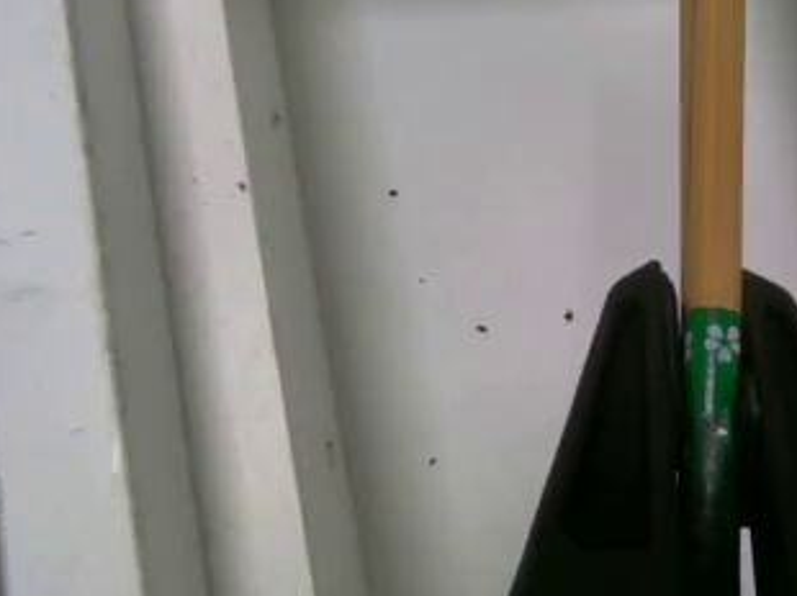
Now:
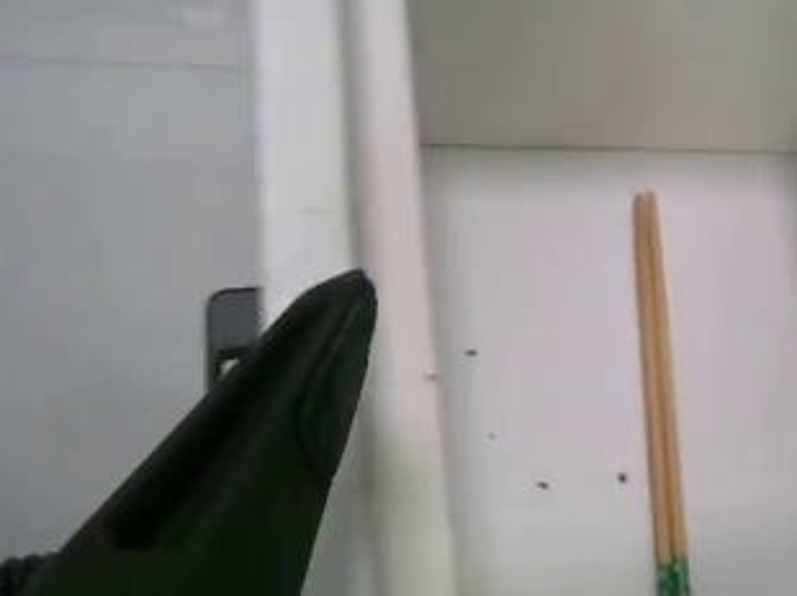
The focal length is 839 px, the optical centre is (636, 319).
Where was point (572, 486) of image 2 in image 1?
[514, 328]
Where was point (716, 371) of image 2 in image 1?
[670, 194]
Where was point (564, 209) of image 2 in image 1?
[486, 25]
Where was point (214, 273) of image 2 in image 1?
hidden
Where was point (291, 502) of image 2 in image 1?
on the gripper
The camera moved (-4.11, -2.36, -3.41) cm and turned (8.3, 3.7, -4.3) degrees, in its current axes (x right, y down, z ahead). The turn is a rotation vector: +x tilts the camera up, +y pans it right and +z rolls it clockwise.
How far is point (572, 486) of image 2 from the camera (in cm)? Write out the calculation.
In image 1: (514, 328)
Lens distortion: small
With the camera's turn undone = (514, 328) rotated by (-8.3, -3.7, 4.3) degrees = (451, 440)
Disparity in x = 451 − 572 = -121 px
Pixels from centre = 451 − 636 = -185 px
Depth = (focal length × move right − pixels from centre × move ahead) ÷ disparity = (839 × (-4.11) − (-185) × (-3.41)) ÷ (-121) = (-3448.29 − 630.85) ÷ (-121) = -4079.14 ÷ (-121) = 33.7 cm
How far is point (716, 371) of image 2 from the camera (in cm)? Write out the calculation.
In image 1: (670, 194)
Lens distortion: small
With the camera's turn undone = (670, 194) rotated by (-8.3, -3.7, 4.3) degrees = (620, 317)
Disparity in x = 620 − 716 = -96 px
Pixels from centre = 620 − 636 = -16 px
Depth = (focal length × move right − pixels from centre × move ahead) ÷ disparity = (839 × (-4.11) − (-16) × (-3.41)) ÷ (-96) = (-3448.29 − 54.56) ÷ (-96) = -3502.85 ÷ (-96) = 36.5 cm
